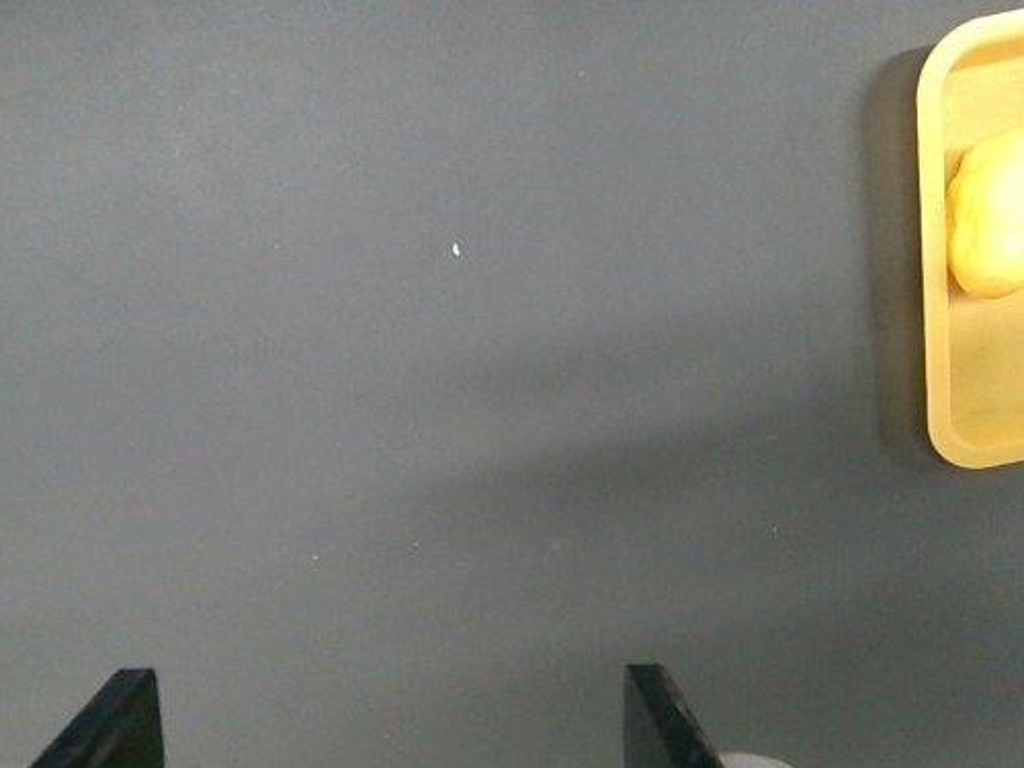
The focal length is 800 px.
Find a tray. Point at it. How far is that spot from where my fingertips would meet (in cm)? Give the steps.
Where the fingertips would meet: at (394, 718), depth ~ 16.4 cm
Tray: at (1008, 359), depth ~ 50.5 cm
Forward = object depth - fingertip depth = 50.5 - 16.4 = 34.1 cm
Right of the fingertips ~ 37.2 cm
Down from the fingertips ~ -10.0 cm
Distance = sqrt(forward**2 + right**2 + down**2) = sqrt(34.1**2 + 37.2**2 + (-10.0)**2) = 51.4 cm
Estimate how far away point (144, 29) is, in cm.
44.3
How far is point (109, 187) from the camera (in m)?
0.46
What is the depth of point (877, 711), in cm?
57.8
